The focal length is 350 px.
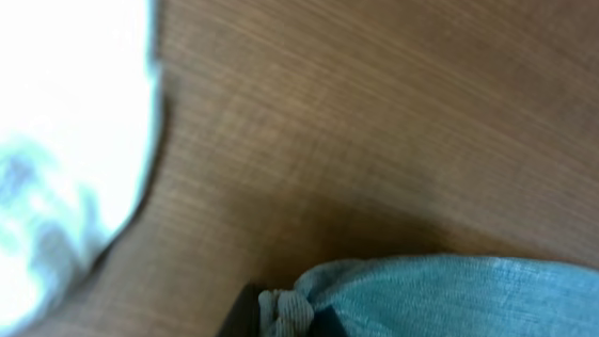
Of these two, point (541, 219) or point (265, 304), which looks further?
point (541, 219)

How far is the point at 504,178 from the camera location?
131mm

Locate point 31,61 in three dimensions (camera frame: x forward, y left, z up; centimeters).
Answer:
(8.2, 6.6, 2.6)

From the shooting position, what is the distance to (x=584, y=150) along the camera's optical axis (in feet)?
0.468

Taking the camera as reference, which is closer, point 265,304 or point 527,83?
point 265,304

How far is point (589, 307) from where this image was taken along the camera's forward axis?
13.2 centimetres

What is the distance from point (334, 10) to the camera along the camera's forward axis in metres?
0.118

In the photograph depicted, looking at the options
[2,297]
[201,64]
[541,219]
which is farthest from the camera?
[541,219]

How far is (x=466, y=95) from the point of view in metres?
0.129

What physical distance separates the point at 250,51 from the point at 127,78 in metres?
0.037

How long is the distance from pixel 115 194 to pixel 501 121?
13.4 centimetres

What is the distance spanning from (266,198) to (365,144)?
0.125ft

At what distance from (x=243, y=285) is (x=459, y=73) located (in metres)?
0.106

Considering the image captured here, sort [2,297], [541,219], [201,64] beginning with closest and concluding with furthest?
[2,297]
[201,64]
[541,219]

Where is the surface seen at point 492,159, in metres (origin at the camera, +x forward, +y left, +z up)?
(0.130, -0.071, 0.003)

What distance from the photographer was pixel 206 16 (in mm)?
106

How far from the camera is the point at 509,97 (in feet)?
0.441

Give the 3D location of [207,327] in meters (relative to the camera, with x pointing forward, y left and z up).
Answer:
(0.099, 0.027, -0.047)

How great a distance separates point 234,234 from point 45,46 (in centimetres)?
7.0

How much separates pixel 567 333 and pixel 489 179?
0.211 feet

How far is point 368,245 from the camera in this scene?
115 millimetres

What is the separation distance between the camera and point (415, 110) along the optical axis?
0.123 m
